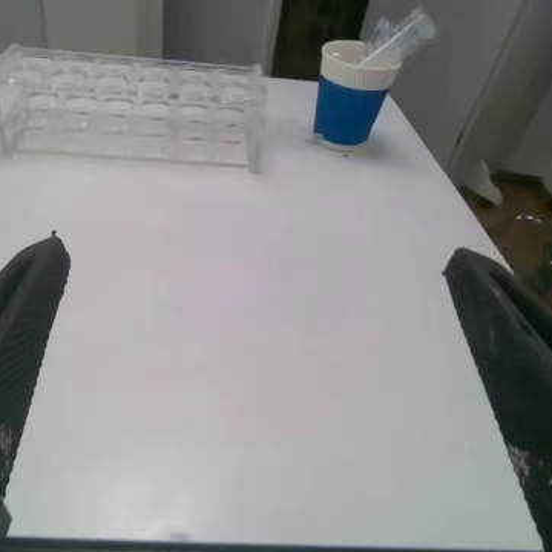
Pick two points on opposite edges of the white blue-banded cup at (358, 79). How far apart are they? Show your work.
Actual span: about 10.4 cm
Endpoints: (351, 146), (362, 41)
Apparent span = sqrt((362 - 351)^2 + (146 - 41)^2) = 106 px
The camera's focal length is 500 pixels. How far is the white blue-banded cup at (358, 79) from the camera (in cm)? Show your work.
Distance = focal length * actual span / apparent span = 500 * 10.4 / 106 = 49.1 cm
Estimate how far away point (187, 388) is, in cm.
28.7
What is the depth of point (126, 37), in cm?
105.4
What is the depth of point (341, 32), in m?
2.516
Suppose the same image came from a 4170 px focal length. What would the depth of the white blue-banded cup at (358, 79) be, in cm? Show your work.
Distance = focal length * actual span / apparent span = 4170 * 10.4 / 106 = 409.1 cm
